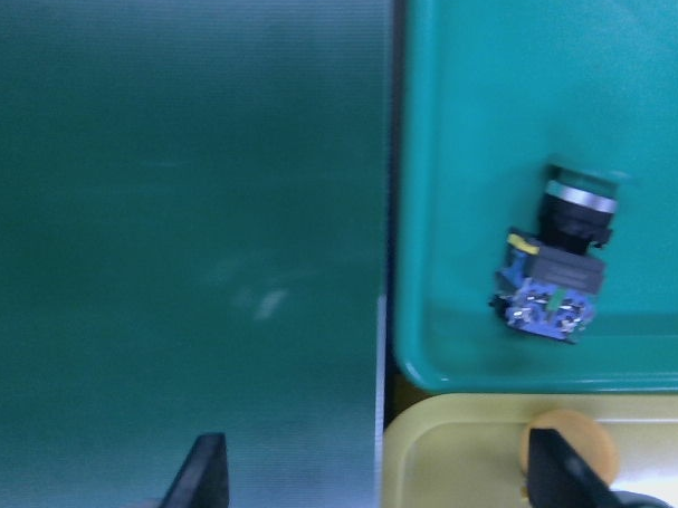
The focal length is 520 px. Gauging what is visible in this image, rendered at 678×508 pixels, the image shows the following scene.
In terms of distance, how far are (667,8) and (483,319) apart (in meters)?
0.159

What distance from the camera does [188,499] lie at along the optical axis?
0.112 meters

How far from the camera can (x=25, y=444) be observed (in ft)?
0.579

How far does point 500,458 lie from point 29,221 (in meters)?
0.243

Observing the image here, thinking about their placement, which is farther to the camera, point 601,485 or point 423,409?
point 423,409

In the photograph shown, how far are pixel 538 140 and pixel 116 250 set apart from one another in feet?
0.601

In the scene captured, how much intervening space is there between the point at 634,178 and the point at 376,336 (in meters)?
0.156

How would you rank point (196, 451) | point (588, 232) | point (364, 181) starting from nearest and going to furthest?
point (196, 451), point (364, 181), point (588, 232)

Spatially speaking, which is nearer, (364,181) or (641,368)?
(364,181)

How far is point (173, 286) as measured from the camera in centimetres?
16.7

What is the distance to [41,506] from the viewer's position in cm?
18.2

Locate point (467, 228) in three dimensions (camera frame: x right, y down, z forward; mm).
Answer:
(60, -12, 244)

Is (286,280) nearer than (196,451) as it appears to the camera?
No

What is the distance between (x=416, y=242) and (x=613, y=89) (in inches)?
4.52

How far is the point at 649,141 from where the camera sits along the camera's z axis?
239 millimetres

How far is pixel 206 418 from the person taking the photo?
0.179 meters

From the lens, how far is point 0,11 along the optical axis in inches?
5.73

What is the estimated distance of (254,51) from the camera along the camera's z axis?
0.153m

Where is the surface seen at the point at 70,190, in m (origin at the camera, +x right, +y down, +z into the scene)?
(-0.082, -0.019, 0.158)

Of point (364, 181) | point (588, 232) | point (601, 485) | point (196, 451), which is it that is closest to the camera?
point (601, 485)

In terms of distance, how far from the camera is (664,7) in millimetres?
225

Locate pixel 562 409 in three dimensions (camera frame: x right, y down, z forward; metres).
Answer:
(0.102, 0.071, 0.237)

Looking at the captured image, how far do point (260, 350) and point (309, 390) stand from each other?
0.073 ft
